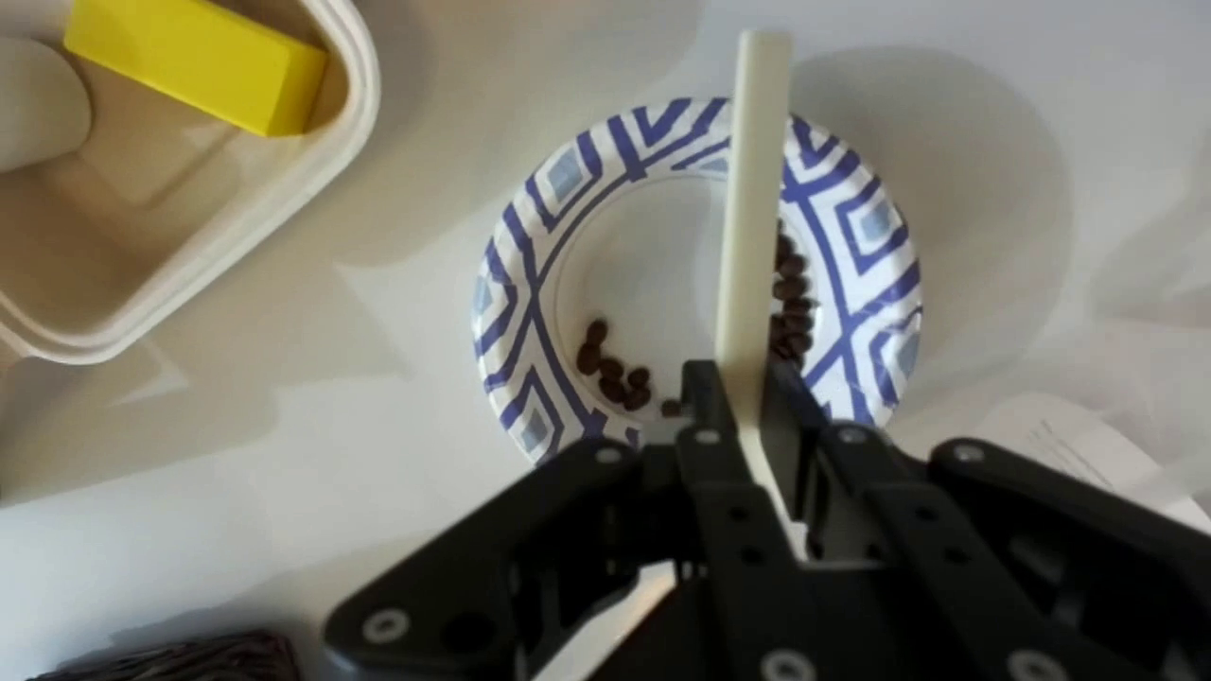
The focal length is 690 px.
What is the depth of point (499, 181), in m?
0.253
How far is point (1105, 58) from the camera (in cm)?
24.0
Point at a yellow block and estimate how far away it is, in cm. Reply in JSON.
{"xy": [195, 50], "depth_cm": 20.5}
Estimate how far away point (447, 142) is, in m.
0.248
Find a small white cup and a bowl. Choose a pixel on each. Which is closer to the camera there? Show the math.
Small white cup: pixel (43, 96), depth ≈ 21.7 cm
Bowl: pixel (607, 235), depth ≈ 25.8 cm
Comparison: 21.7 < 25.8
Answer: small white cup
